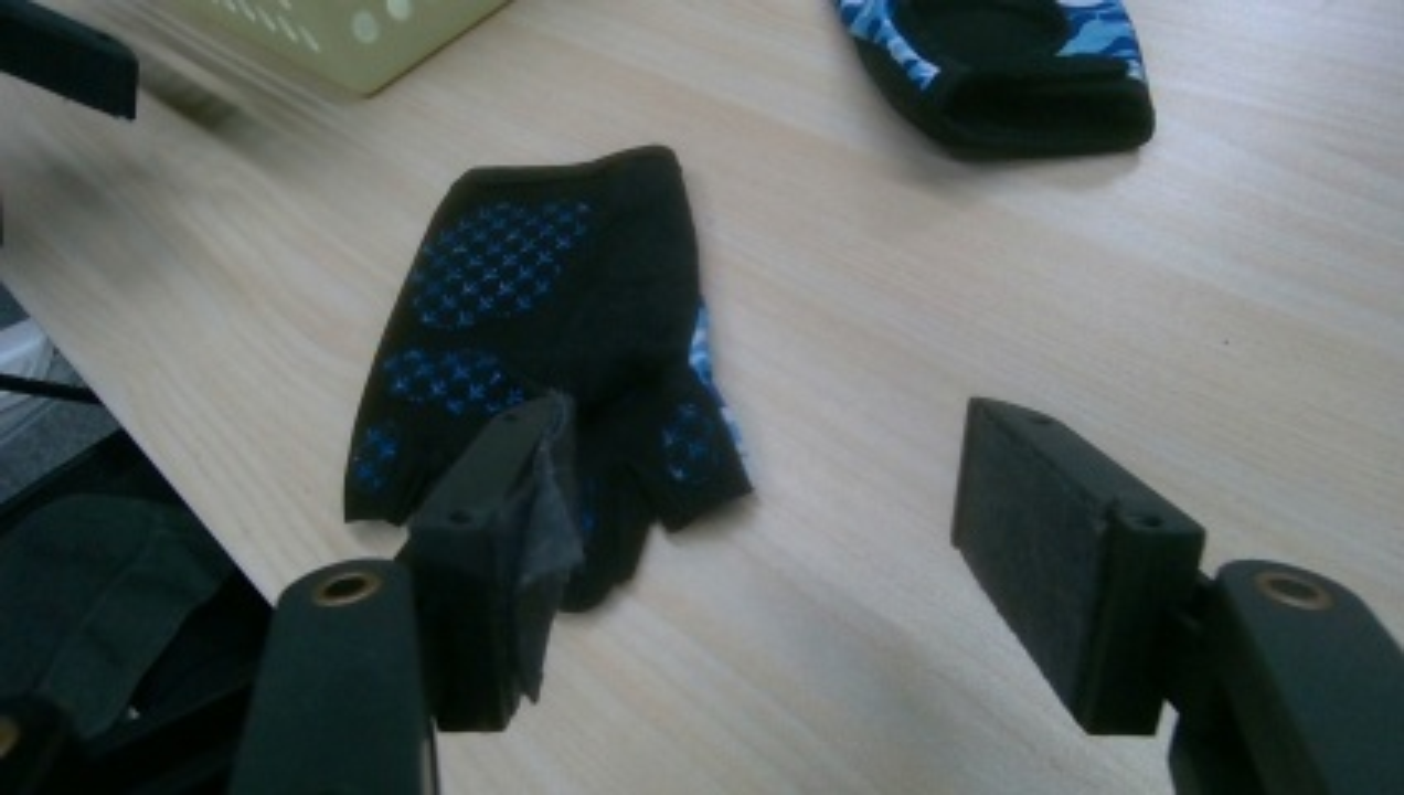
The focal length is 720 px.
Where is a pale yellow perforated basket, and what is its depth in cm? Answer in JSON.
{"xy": [359, 41], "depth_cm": 24.7}
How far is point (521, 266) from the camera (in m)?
0.189
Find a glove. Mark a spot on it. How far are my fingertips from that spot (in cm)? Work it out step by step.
Where the fingertips would meet: at (757, 439), depth ≈ 11.2 cm
Glove: at (1011, 74), depth ≈ 18.8 cm
Forward = object depth − fingertip depth = 18.8 − 11.2 = 7.6 cm
Right of the fingertips ≈ 7.3 cm
Down from the fingertips ≈ -9.1 cm
Straight-line distance = √(forward² + right² + down²) = √(7.6² + 7.3² + (-9.1)²) = 13.9 cm
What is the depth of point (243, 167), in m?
0.251
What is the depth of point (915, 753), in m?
0.125
